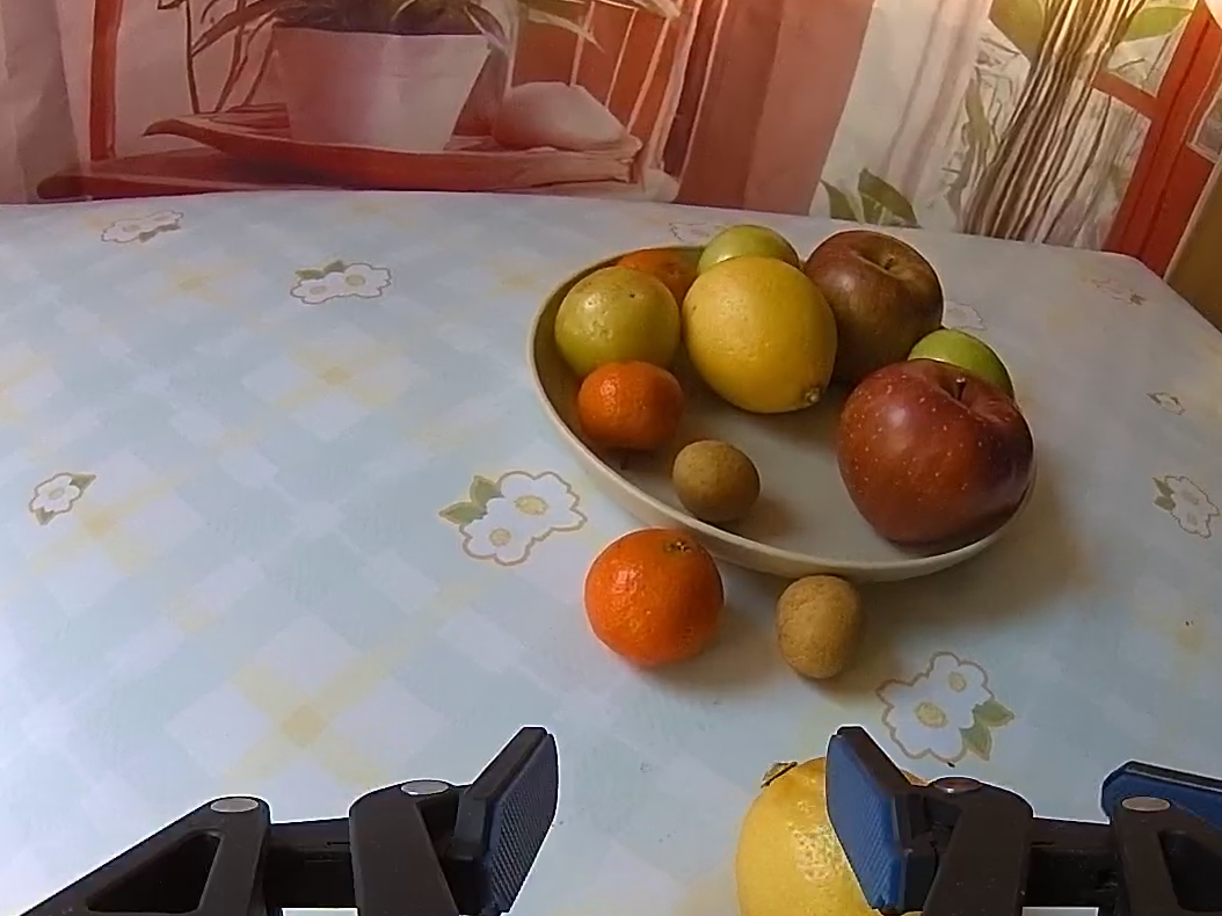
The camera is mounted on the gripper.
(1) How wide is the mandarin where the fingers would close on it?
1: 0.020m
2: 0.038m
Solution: 2: 0.038m
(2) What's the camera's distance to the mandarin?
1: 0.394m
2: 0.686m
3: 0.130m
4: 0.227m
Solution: 4: 0.227m
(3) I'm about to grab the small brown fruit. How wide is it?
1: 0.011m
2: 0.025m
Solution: 2: 0.025m
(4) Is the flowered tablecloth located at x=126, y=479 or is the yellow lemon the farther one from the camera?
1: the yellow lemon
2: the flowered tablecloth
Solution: 2: the flowered tablecloth
